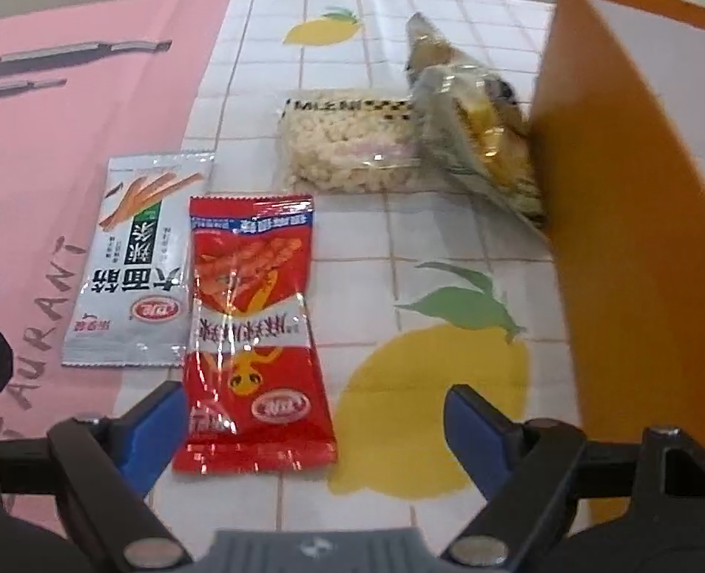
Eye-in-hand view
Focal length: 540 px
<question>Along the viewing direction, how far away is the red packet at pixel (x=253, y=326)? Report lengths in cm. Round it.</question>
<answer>23</answer>
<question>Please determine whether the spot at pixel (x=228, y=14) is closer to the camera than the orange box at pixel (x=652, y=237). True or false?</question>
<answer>False</answer>
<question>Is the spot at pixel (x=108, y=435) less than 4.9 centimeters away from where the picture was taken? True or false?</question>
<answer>False</answer>
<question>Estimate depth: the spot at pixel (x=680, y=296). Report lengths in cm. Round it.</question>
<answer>15</answer>
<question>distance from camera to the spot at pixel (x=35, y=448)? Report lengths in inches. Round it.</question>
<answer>3</answer>
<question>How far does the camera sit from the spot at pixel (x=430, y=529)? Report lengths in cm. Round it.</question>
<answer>19</answer>
